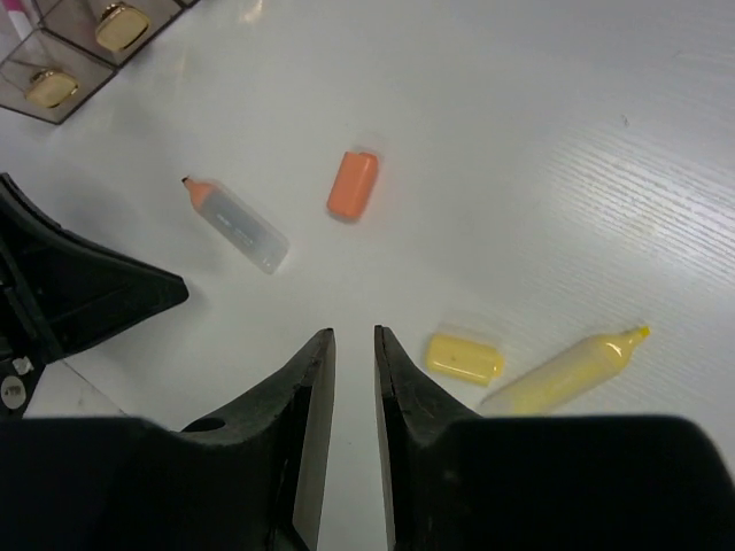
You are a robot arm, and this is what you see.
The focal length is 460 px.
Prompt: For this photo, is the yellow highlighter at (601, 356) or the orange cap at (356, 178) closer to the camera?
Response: The yellow highlighter, by the look of it.

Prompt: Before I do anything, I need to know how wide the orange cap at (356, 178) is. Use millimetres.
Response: The orange cap at (356, 178): about 23 millimetres.

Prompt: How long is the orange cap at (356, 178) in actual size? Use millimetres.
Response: Probably 42 millimetres.

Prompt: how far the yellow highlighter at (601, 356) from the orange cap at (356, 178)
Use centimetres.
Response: Roughly 17.5 centimetres.

